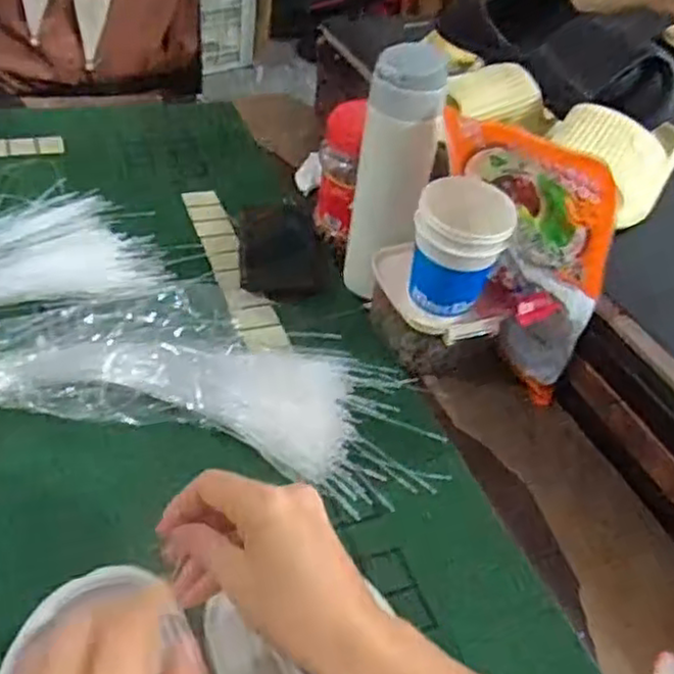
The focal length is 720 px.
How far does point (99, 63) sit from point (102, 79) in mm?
23

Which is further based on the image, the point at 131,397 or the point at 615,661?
the point at 131,397

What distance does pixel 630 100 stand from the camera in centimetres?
73.5

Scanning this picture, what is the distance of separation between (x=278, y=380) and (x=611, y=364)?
0.858ft

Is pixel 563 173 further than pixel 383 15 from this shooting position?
No

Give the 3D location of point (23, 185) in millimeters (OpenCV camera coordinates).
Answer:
(-321, -156, 743)

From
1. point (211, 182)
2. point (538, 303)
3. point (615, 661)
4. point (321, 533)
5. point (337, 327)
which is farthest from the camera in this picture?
point (211, 182)

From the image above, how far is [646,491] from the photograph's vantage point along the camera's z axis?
0.555 m

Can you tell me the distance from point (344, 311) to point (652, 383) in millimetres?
275

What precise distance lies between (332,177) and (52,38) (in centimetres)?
54.3

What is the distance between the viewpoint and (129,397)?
53.2 centimetres

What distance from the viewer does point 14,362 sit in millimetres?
530

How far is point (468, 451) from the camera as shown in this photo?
0.566m

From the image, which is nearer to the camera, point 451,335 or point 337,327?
point 451,335

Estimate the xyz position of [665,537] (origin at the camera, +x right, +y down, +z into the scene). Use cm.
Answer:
(24.1, 14.7, 53.1)

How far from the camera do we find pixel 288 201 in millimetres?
836

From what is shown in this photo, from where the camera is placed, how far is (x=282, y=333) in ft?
2.119

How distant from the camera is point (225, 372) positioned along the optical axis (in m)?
0.536

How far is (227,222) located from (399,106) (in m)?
0.266

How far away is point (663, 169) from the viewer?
692mm

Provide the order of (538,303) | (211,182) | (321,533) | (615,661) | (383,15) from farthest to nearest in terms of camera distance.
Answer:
(383,15) > (211,182) > (538,303) > (615,661) > (321,533)

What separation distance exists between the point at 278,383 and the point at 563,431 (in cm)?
24.4

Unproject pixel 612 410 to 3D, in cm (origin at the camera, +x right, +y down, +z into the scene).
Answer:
(21.8, 5.8, 57.3)
